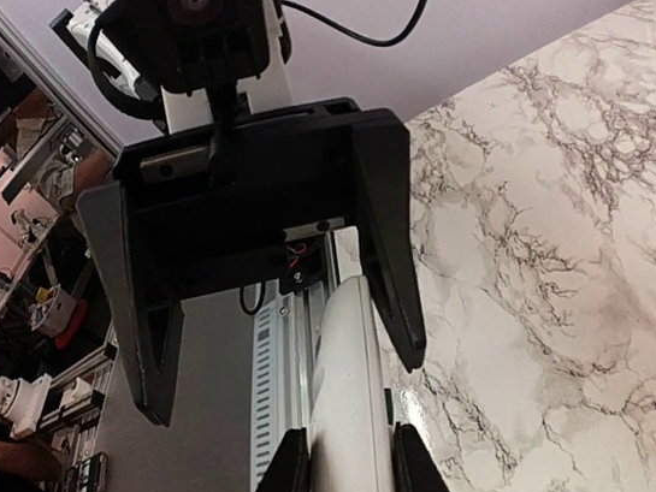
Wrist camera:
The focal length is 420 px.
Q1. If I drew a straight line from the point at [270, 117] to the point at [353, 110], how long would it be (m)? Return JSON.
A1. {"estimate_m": 0.032}

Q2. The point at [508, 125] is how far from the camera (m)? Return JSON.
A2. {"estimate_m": 0.493}

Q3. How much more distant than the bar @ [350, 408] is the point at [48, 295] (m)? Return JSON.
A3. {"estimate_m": 1.921}

